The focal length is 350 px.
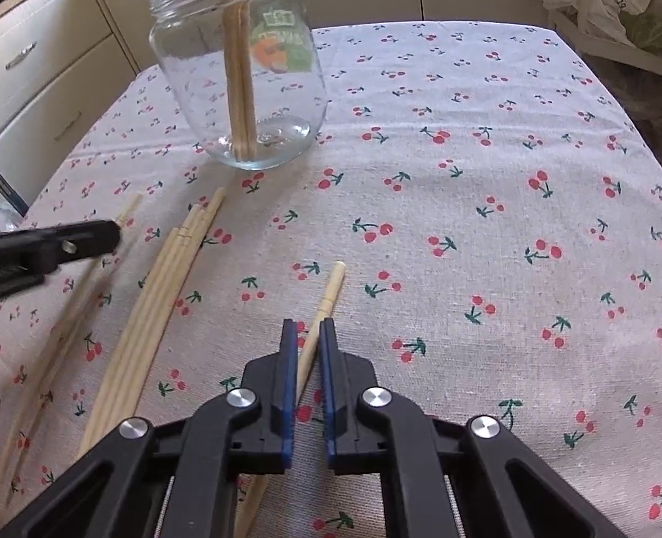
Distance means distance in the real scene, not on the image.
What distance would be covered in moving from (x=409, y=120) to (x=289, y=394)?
0.18 m

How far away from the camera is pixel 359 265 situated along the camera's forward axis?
14.9cm

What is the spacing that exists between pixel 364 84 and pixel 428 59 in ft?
0.21

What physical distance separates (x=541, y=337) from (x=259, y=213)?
146 millimetres

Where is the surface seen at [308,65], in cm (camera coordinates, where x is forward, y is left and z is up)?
(16.5, 1.1, 11.0)

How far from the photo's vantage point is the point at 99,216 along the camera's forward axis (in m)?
0.21

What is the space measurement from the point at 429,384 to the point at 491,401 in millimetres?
24

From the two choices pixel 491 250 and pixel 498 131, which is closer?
pixel 491 250

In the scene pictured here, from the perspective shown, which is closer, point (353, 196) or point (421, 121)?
point (353, 196)

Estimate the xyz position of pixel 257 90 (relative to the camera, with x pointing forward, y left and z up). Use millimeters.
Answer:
(158, 37, 91)

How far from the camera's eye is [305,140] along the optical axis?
19.3cm

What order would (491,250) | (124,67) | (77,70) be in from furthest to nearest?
(124,67), (77,70), (491,250)

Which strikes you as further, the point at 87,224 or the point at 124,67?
the point at 124,67

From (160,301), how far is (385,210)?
11.8 cm

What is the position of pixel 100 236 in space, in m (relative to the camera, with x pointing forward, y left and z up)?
(0.154, 0.122, 0.016)

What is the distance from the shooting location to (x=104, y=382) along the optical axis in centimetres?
13.4

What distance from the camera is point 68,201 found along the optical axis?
8.98 inches

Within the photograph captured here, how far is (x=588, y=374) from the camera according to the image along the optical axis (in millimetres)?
99

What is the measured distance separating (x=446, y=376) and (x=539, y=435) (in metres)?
0.04

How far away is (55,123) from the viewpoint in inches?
32.52

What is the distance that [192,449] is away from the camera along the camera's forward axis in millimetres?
62

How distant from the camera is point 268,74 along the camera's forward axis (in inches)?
6.01

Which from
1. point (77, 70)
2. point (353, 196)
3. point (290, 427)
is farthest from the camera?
point (77, 70)
